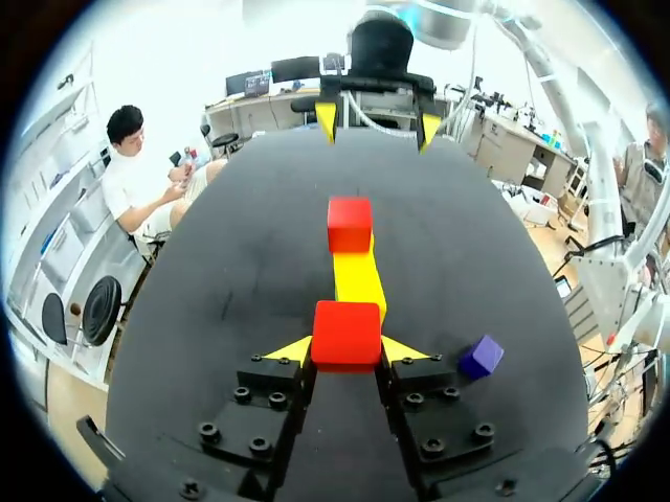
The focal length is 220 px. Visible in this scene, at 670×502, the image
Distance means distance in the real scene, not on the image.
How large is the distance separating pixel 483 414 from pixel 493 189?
467 millimetres

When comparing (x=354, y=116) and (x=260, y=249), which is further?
(x=354, y=116)

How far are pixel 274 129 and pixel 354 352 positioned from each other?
10.685ft

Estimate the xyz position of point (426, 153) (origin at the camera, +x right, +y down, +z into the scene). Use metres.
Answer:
(0.219, -0.277, 0.518)

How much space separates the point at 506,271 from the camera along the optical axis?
265mm

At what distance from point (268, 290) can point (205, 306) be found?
87 millimetres

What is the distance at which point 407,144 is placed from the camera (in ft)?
1.81

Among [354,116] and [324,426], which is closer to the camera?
[324,426]

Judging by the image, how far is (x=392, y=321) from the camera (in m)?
0.23

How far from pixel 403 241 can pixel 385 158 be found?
0.28 m

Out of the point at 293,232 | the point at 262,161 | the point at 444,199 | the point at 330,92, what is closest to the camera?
the point at 330,92

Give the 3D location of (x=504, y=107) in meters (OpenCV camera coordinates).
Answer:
(1.514, -1.421, 1.318)

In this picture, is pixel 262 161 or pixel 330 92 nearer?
pixel 330 92

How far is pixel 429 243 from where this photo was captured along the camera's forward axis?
30.1 centimetres

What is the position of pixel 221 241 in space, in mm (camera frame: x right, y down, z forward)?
(-191, -23, 302)

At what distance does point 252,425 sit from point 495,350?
8.49 inches

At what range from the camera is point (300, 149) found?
523 mm

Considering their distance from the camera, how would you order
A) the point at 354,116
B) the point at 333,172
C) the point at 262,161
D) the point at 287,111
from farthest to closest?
the point at 287,111
the point at 354,116
the point at 262,161
the point at 333,172

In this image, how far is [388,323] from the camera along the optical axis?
0.732 ft

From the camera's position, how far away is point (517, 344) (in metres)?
0.19

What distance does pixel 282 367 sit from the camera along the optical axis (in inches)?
2.87

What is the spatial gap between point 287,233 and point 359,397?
235 millimetres

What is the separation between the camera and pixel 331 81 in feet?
0.62
